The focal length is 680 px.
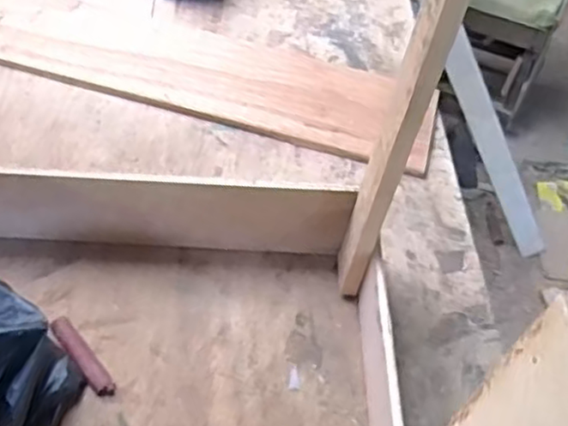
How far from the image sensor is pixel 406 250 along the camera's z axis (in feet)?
2.867

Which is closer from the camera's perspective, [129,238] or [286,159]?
[129,238]

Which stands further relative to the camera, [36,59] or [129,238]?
[36,59]

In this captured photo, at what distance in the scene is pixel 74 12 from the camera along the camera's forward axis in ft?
3.499

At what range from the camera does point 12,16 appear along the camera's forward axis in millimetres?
1043

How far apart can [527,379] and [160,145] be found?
68.8 cm

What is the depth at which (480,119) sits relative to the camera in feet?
5.135

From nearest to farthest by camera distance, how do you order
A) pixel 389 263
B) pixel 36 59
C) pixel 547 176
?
pixel 389 263 < pixel 36 59 < pixel 547 176

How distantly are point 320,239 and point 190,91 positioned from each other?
32.1 cm

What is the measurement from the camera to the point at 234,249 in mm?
844

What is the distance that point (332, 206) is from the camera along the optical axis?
2.557 ft

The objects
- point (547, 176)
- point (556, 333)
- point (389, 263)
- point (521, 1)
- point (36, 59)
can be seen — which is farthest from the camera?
point (547, 176)

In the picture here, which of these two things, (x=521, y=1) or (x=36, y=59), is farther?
(x=521, y=1)

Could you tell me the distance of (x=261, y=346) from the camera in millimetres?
770

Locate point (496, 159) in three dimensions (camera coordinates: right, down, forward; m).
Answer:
(0.506, -0.128, 1.642)

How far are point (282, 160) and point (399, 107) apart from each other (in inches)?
13.78

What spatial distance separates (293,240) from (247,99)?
0.870 feet

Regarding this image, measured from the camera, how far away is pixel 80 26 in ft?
3.432

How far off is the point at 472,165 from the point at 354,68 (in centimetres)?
101.1

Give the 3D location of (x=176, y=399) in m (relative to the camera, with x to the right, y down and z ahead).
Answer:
(-0.115, 0.197, 0.724)

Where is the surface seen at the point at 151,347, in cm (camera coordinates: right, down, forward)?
(-14.8, 14.9, 75.5)

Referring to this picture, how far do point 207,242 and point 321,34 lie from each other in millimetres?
467

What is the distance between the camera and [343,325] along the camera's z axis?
800mm
